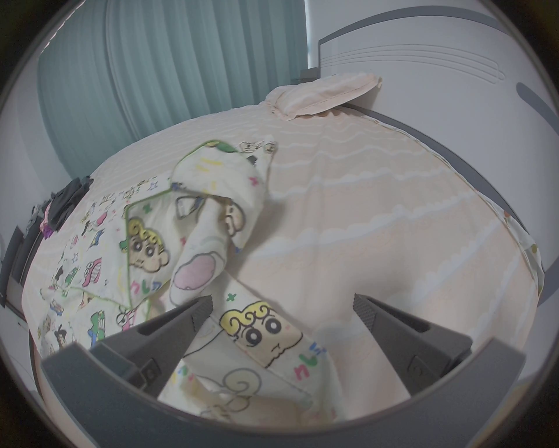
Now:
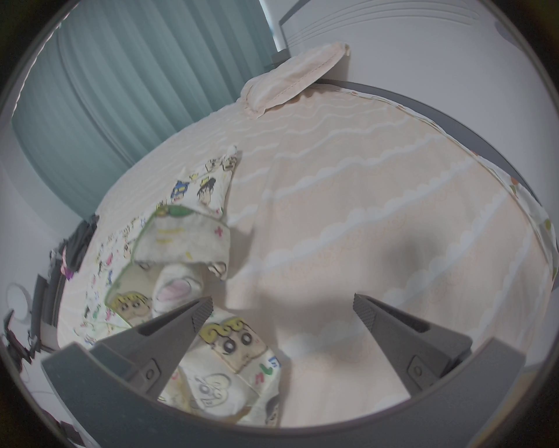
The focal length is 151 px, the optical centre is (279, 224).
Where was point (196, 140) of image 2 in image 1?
[218, 126]
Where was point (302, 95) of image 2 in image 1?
[330, 112]
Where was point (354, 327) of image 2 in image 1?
[409, 300]
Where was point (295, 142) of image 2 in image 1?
[332, 147]
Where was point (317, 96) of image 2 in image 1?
[345, 116]
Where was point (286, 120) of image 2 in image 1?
[318, 129]
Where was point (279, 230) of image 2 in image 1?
[331, 211]
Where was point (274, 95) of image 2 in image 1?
[306, 105]
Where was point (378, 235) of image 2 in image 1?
[414, 229]
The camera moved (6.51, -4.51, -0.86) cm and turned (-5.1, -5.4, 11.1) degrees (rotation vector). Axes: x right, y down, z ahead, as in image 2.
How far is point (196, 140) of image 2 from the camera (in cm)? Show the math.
In image 1: (218, 126)
Lens distortion: too large to triangulate
Depth ≈ 49.9 cm
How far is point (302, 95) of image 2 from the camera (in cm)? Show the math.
In image 1: (330, 112)
Lens distortion: too large to triangulate
Depth ≈ 42.4 cm
